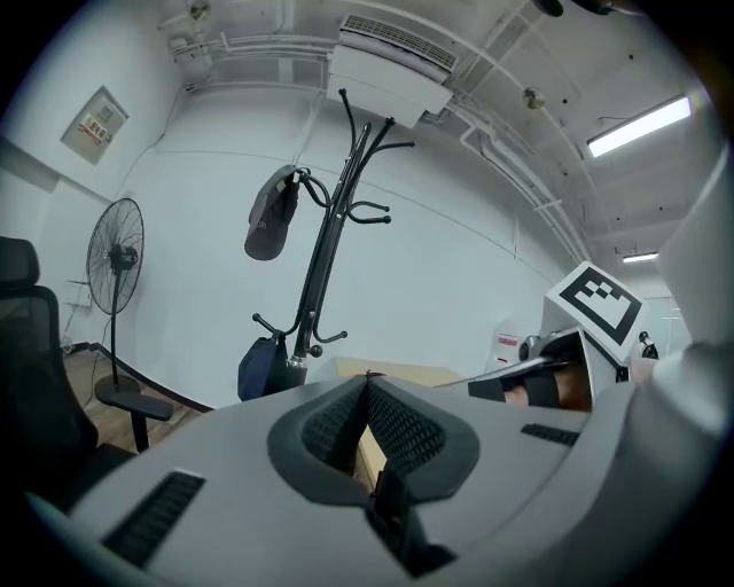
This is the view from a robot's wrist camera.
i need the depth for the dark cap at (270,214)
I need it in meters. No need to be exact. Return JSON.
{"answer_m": 0.5}
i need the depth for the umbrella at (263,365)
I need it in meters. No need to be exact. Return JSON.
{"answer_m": 0.4}
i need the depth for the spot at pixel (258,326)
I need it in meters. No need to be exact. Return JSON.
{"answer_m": 1.1}
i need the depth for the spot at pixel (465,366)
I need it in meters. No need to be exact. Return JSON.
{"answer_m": 1.6}
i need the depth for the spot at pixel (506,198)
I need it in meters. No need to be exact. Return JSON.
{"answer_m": 1.9}
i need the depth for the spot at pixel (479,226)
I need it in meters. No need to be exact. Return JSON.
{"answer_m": 1.7}
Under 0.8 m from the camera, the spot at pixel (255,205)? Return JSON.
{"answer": true}
